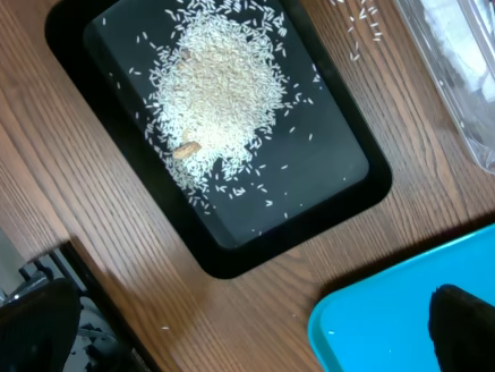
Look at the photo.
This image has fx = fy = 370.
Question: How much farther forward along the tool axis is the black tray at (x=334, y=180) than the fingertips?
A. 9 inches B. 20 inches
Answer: A

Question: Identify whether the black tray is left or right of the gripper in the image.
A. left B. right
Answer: B

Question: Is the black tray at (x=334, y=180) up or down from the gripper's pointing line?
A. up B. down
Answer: B

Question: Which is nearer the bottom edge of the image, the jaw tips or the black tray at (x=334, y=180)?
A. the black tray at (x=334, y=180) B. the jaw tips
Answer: B

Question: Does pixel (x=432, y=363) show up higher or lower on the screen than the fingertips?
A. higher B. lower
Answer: B

